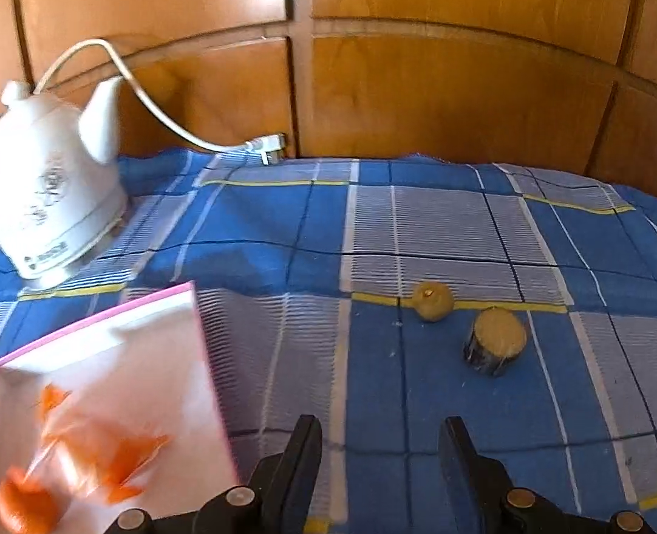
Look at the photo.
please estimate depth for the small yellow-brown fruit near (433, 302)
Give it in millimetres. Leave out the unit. 230
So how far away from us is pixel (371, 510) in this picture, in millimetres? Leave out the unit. 148
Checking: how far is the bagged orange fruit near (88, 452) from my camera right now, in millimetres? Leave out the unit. 129
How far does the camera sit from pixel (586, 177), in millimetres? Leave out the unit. 394
